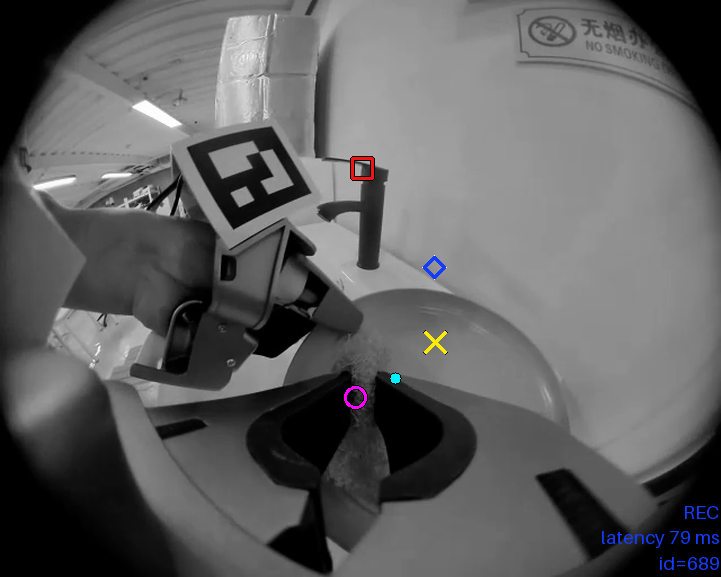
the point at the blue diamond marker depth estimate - 0.309 m
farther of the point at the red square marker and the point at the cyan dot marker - the point at the red square marker
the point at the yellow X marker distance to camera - 0.183 m
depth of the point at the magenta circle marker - 0.080 m
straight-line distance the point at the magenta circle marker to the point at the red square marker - 0.289 m
